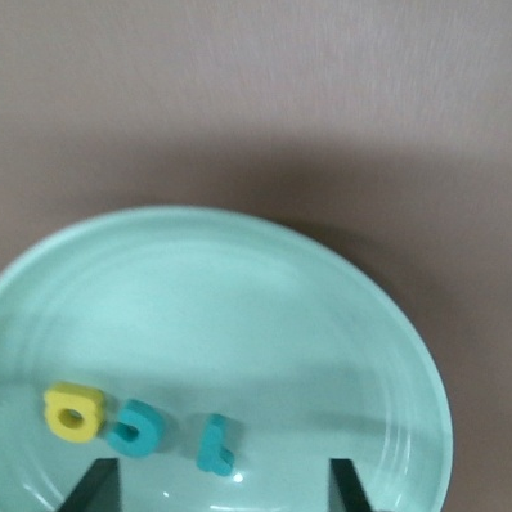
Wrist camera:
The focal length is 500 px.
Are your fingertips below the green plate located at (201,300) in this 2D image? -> yes
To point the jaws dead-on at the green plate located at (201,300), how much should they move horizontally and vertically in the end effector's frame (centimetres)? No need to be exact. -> 1 centimetre to the left, 6 centimetres up
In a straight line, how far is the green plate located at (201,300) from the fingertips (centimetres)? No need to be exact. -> around 7 centimetres
